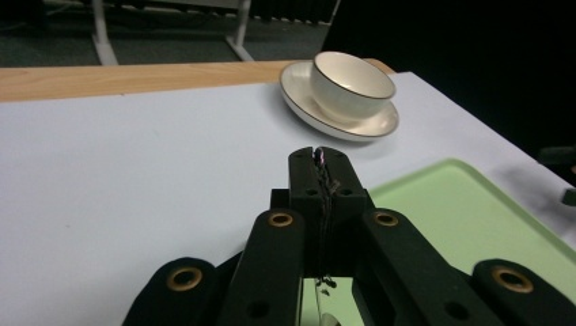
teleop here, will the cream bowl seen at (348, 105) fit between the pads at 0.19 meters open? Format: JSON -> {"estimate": true}
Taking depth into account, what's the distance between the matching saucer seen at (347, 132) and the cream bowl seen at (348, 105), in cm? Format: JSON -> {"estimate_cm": 3.4}
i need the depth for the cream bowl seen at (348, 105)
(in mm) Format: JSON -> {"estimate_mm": 363}
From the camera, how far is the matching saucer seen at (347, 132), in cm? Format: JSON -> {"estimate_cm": 35.9}
